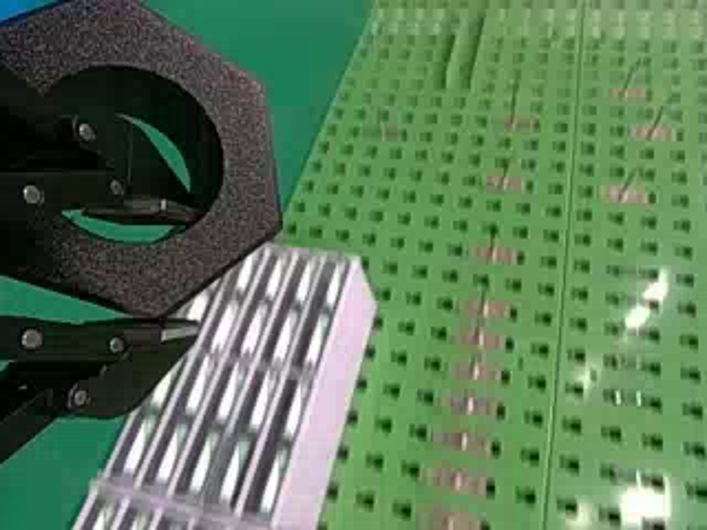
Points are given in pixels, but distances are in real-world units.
The vector from the spot at pixel column 615, row 29 to the spot at pixel column 367, row 312 has a length of 83.1 cm.
A straight line from the spot at pixel column 672, row 118 to the spot at pixel column 518, row 175 would be 31.2 cm long.
The z-distance from the camera to the spot at pixel column 610, row 456 is 57.9 cm.
Going straight from the spot at pixel column 292, row 414 to the spot at pixel column 610, row 456 covers 40.5 cm.
Checking the spot at pixel column 518, row 175 against the spot at pixel column 615, row 29, the one with less depth is the spot at pixel column 518, row 175.
The spot at pixel column 292, row 414 has a depth from the camera of 53.5 cm.
Depth-wise, of the spot at pixel column 367, row 312 and the spot at pixel column 672, row 118, the nearer is the spot at pixel column 367, row 312.
In this image, the depth of the spot at pixel column 672, row 126 is roughly 81.7 cm.
